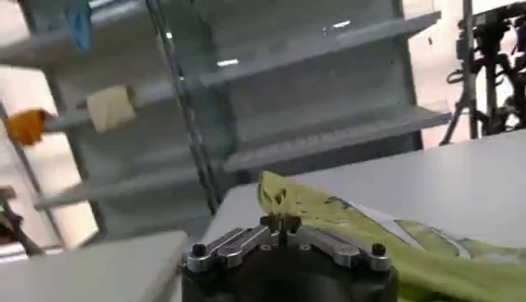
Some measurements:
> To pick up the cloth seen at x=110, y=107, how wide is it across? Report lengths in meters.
0.201 m
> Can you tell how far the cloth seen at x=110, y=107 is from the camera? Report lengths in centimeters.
111.9 cm
